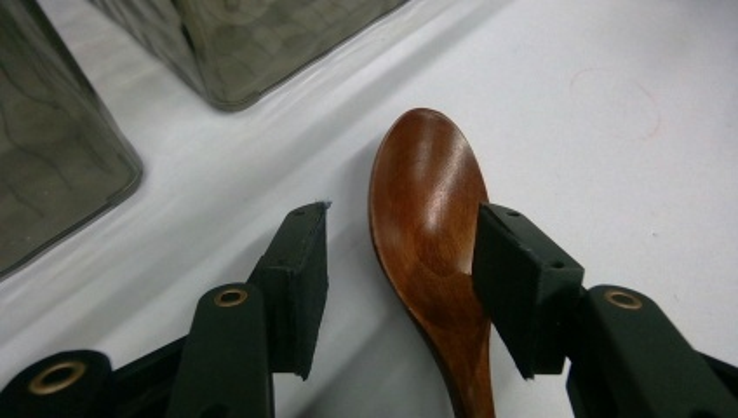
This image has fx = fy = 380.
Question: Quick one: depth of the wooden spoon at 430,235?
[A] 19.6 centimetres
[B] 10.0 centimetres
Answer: [B]

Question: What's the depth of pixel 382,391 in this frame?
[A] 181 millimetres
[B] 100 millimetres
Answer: [B]

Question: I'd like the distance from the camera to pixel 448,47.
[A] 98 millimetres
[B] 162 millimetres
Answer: [B]

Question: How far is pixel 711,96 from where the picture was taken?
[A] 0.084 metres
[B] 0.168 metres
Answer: [B]

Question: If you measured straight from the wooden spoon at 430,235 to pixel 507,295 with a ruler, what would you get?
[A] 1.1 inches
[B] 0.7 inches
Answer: [A]

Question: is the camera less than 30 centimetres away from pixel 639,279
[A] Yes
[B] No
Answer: [A]

